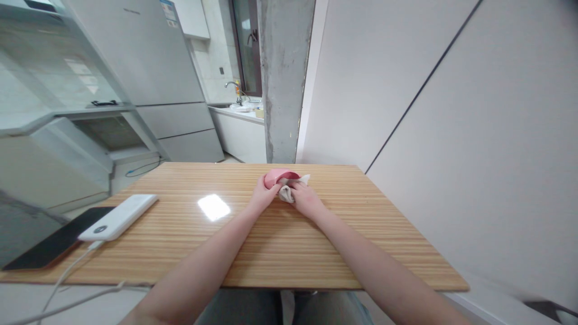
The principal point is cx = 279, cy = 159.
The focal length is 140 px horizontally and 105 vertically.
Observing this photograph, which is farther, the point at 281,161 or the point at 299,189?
the point at 281,161

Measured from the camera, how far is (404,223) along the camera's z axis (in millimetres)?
364

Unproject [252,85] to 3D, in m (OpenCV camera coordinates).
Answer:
(-0.360, -1.303, 1.840)

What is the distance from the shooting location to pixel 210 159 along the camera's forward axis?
5.403 ft

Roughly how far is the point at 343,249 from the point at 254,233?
0.631ft

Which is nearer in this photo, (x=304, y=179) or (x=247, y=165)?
(x=304, y=179)

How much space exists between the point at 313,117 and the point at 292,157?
0.32 meters

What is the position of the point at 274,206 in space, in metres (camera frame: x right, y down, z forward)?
(-0.017, 0.176, 0.407)

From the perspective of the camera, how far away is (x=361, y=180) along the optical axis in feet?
1.67

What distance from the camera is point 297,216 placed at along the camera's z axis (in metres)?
0.38

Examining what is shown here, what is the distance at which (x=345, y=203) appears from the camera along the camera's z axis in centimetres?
41.4

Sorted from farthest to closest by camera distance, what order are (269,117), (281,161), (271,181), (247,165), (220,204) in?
(281,161)
(269,117)
(247,165)
(220,204)
(271,181)

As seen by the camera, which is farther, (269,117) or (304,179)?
(269,117)

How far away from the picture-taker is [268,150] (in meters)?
0.98

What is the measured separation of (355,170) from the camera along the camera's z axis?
566mm

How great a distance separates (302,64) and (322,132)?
349 millimetres

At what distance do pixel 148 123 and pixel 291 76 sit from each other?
1297 millimetres

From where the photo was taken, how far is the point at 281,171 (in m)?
0.39

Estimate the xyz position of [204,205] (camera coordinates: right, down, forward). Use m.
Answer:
(-0.227, 0.178, 0.419)

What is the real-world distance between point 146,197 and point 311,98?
2.517 feet

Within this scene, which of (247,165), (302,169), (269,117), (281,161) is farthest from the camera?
(281,161)

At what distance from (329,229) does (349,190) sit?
8.61 inches

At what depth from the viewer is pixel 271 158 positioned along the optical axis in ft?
3.34
